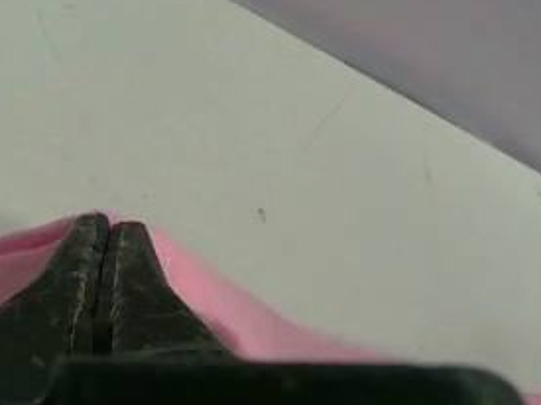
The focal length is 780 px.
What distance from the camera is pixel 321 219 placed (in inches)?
22.44

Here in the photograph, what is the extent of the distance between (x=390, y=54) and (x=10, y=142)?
334 mm

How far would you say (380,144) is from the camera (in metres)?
0.635

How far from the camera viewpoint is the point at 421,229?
0.625 metres

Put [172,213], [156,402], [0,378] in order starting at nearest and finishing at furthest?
[156,402]
[0,378]
[172,213]

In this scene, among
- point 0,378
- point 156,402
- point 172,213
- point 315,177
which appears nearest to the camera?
point 156,402

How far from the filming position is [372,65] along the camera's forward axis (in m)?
0.666

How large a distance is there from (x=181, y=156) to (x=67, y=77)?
0.093 m

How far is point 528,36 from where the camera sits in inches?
24.21

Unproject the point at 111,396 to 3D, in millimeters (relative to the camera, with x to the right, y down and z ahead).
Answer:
(-7, 9, 34)

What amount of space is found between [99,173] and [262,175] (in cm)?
12.6

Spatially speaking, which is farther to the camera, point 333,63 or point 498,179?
point 498,179

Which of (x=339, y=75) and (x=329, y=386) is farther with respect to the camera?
(x=339, y=75)

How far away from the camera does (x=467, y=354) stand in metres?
0.599

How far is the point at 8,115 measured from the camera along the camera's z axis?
0.460 m

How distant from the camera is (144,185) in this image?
0.496 metres

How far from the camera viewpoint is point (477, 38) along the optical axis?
623 millimetres

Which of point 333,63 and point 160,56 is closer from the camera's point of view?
point 160,56

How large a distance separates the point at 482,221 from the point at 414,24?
171mm

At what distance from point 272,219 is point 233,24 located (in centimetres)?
16.1

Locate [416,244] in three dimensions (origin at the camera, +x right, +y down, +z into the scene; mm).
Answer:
(108, 31, 614)

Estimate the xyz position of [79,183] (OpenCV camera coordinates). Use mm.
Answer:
(-118, -11, 470)

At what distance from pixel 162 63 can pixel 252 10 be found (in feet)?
0.390
